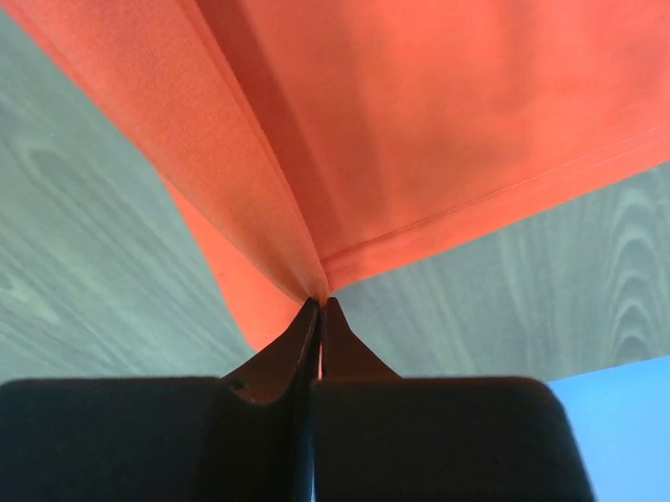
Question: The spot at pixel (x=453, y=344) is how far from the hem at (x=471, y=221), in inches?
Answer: Approximately 3.5 inches

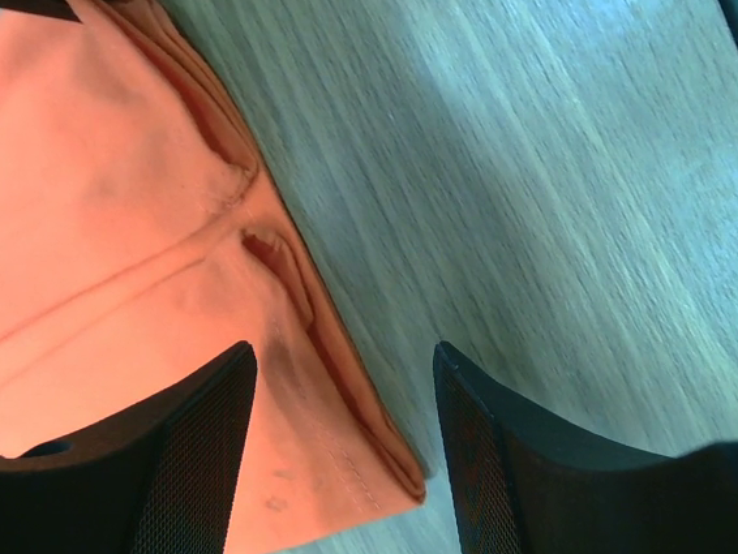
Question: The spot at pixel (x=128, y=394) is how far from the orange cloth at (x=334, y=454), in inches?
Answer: Approximately 3.5 inches

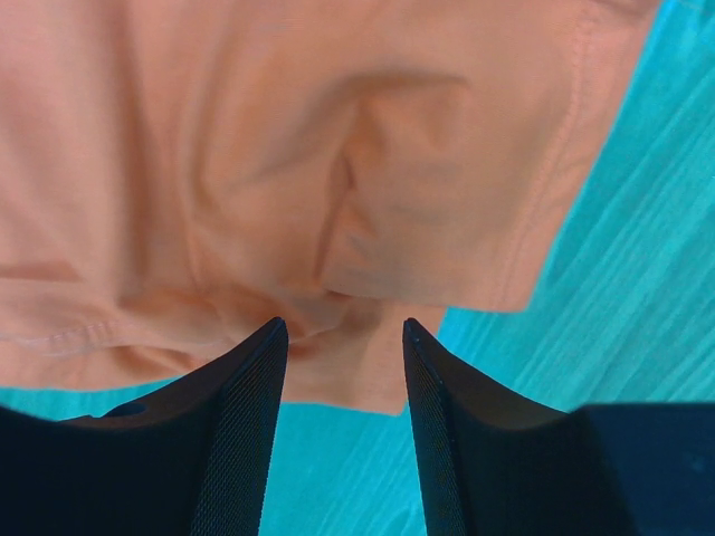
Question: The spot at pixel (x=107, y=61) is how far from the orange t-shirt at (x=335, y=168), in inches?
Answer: Approximately 2.9 inches

